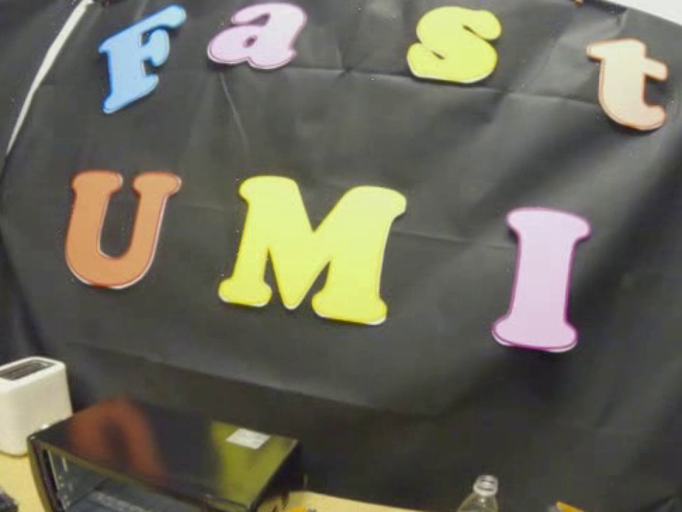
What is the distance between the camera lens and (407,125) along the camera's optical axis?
875 mm

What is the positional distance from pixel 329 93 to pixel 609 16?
2.289 ft

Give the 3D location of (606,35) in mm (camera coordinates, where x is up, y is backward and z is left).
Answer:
(616, -797, -555)

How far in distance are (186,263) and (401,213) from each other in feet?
1.521

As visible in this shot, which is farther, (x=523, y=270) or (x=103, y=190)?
(x=103, y=190)

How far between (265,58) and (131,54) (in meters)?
0.400

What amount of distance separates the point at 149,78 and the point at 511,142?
2.883ft

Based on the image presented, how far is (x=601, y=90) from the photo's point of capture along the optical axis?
77.9cm

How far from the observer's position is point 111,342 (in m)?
0.965

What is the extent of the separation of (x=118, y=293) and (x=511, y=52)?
3.433 ft

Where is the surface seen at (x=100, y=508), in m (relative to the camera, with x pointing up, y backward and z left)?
(-0.415, -0.542, 0.410)

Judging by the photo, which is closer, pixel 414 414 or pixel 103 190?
pixel 414 414

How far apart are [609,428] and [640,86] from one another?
32.13 inches

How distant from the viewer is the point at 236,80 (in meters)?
0.988

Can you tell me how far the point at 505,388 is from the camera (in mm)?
752

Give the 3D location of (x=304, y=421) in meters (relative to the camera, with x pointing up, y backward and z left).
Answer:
(-0.362, -0.837, 0.080)

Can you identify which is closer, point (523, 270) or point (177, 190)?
point (523, 270)

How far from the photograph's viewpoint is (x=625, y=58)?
2.547 feet

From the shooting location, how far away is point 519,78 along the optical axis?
2.729 feet

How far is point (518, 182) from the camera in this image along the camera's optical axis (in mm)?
802

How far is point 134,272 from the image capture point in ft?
3.155
